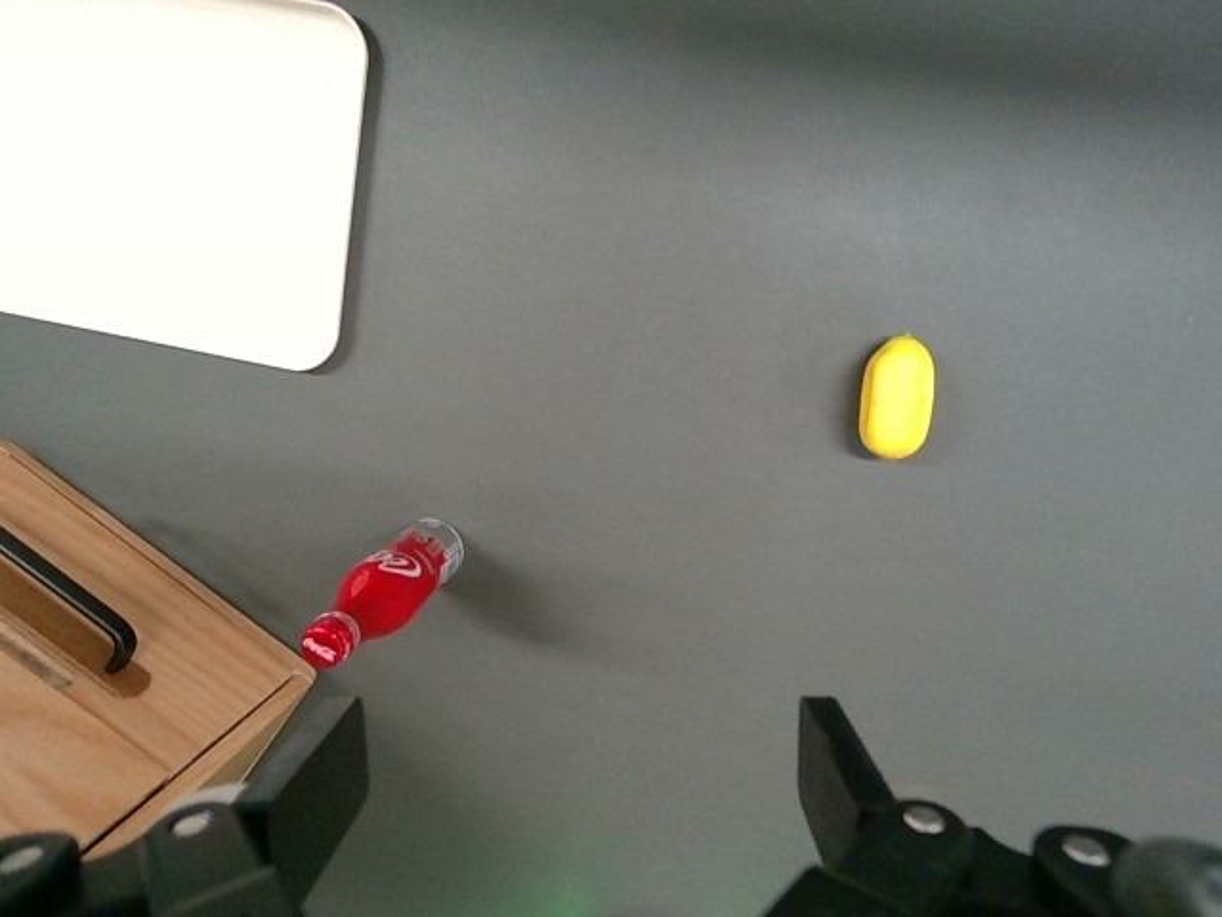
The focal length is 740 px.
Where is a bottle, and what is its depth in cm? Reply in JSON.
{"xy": [379, 597], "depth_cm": 47.7}
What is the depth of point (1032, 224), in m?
0.51
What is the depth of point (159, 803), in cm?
44.8
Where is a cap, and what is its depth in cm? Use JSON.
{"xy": [329, 640], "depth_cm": 42.7}
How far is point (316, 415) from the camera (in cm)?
59.0
